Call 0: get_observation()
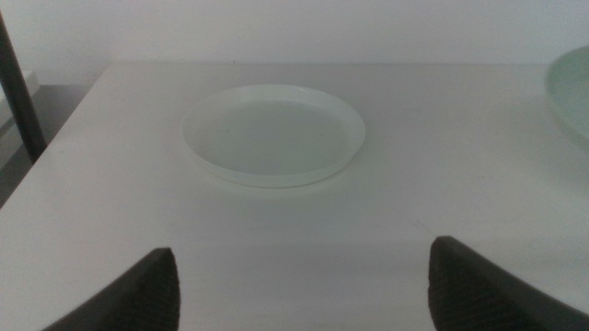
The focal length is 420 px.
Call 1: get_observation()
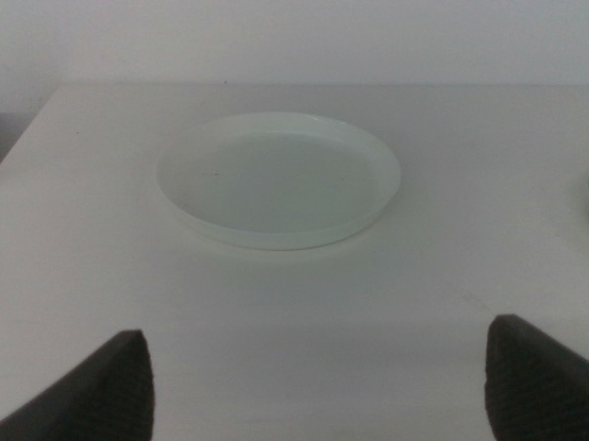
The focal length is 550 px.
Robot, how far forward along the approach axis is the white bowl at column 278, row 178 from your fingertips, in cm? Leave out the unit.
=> 32.2
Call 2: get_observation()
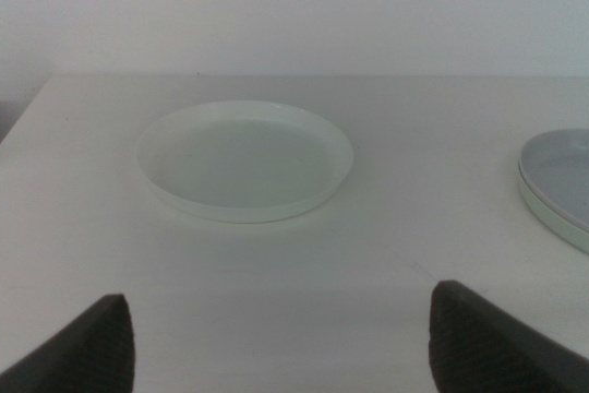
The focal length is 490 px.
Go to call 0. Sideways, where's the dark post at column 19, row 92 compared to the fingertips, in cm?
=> left: 24.9
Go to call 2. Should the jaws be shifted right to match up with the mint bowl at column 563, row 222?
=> yep
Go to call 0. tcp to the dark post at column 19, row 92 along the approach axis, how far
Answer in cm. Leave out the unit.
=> 27.1
